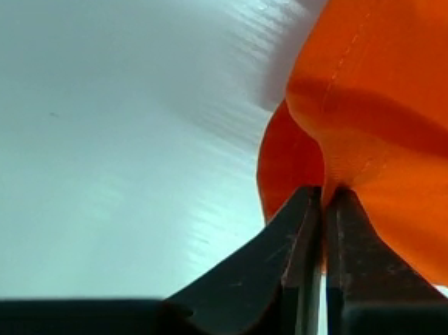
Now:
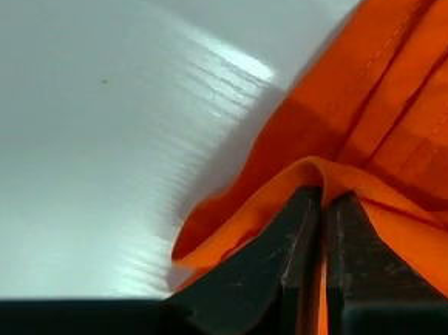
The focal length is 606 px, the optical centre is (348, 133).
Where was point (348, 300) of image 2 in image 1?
on the gripper
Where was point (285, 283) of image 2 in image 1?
on the gripper
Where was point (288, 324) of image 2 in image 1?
on the gripper
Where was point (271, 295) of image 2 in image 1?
on the gripper
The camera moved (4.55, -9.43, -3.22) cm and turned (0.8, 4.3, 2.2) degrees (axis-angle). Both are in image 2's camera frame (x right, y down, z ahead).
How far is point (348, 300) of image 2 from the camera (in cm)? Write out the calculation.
In image 1: it moves with the camera, so can't triangulate
Depth by eye ≈ 7.8 cm
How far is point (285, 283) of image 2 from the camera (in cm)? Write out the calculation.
In image 1: it moves with the camera, so can't triangulate
Depth by eye ≈ 8.6 cm
